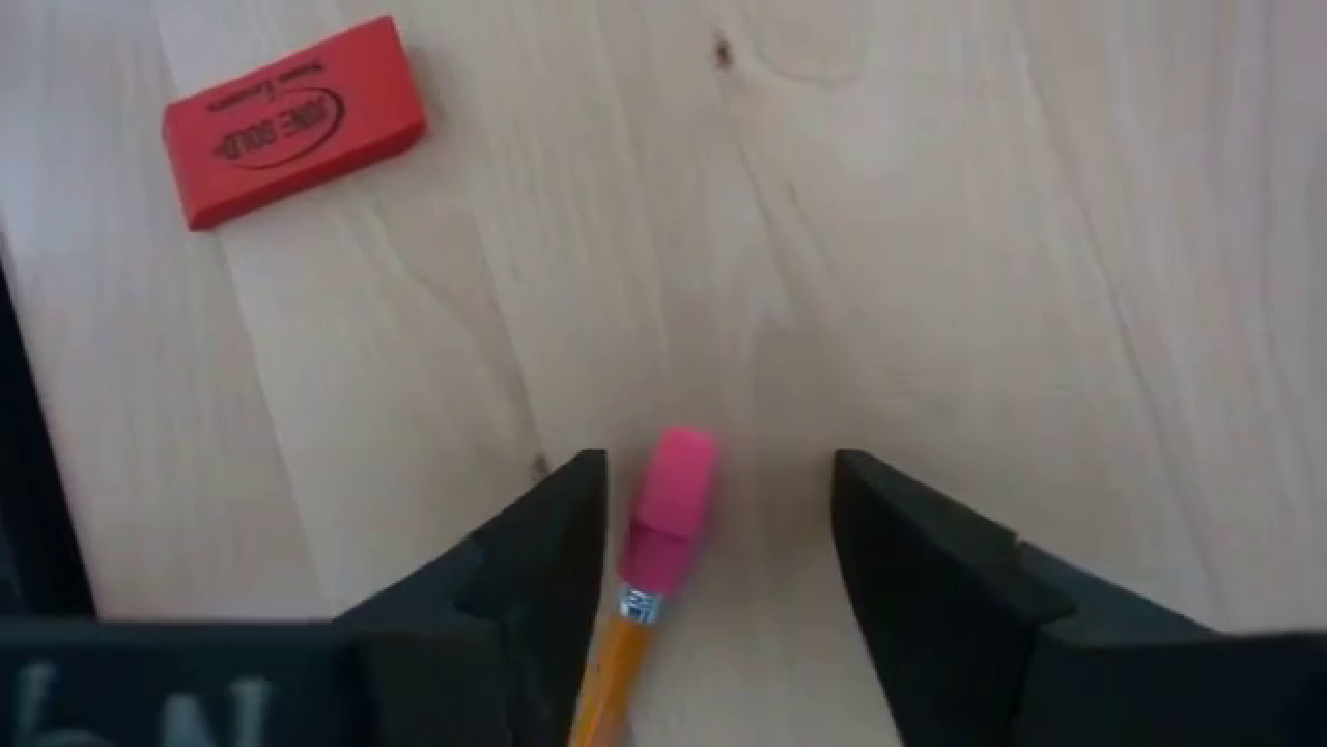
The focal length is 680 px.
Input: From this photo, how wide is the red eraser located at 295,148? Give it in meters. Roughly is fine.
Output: 0.02 m.
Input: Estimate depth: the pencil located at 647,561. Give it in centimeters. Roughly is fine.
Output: 10 cm.
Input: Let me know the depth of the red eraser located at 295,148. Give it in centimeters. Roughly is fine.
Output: 11 cm.
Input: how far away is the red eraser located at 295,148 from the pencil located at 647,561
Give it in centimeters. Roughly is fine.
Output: 9 cm.
